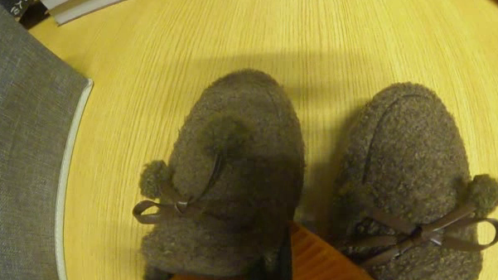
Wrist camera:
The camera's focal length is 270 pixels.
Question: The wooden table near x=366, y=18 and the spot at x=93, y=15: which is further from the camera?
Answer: That's the spot at x=93, y=15.

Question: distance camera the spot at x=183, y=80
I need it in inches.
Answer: Around 9.5 inches.

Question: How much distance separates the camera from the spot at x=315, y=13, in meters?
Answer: Maybe 0.237 meters.

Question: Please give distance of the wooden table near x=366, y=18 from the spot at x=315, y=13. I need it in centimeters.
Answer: 5.1 centimeters

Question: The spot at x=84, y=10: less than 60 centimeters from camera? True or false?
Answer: True

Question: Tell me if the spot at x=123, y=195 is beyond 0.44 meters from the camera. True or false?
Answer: False

